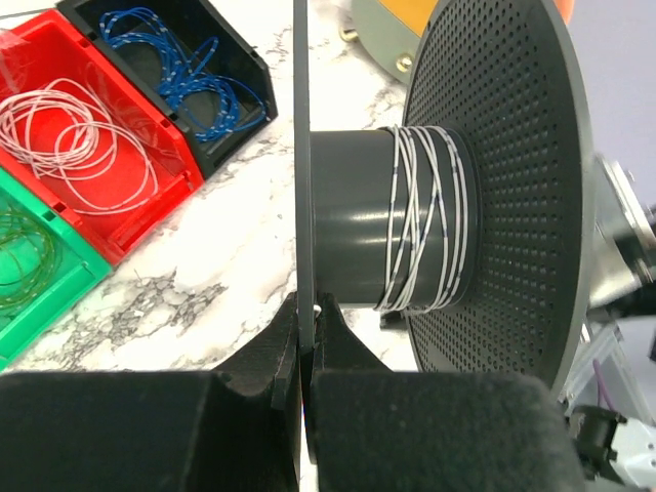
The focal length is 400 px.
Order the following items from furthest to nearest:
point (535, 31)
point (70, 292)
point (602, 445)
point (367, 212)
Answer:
1. point (602, 445)
2. point (70, 292)
3. point (367, 212)
4. point (535, 31)

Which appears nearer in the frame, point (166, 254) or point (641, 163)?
point (166, 254)

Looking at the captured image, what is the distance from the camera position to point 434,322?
19.8cm

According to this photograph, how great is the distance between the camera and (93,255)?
342mm

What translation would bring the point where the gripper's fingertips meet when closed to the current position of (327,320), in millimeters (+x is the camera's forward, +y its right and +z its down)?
(-36, 6, 1)

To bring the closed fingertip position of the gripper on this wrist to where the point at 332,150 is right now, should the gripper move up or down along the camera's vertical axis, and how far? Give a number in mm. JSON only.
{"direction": "up", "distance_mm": 57}

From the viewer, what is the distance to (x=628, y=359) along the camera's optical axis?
76.7 cm

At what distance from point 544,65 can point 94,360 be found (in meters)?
0.418

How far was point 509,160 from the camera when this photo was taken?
5.08 inches

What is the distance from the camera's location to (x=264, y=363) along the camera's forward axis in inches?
3.28

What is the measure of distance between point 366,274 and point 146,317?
322 mm

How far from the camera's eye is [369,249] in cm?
15.0

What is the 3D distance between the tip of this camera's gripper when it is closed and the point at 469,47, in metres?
0.115

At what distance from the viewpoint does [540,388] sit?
1.29 inches

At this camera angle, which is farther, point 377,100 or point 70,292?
point 377,100

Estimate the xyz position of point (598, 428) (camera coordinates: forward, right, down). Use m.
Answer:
(0.500, 0.336, 0.224)

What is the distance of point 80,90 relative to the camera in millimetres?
388

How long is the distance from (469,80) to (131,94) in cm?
30.8

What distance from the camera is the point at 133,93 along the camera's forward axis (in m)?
0.349

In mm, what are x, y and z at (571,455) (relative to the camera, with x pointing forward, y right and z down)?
(30, 18, 15)

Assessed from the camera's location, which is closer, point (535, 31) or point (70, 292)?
point (535, 31)

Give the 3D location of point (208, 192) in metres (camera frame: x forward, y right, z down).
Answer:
(0.446, -0.137, -0.065)

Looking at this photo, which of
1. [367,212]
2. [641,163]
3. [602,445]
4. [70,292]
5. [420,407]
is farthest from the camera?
[641,163]

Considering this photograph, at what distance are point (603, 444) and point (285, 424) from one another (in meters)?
0.572

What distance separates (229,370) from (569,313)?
0.280 feet

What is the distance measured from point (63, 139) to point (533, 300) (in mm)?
429

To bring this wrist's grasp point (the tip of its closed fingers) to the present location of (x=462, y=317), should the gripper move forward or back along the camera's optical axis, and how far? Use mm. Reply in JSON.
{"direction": "forward", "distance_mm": 20}
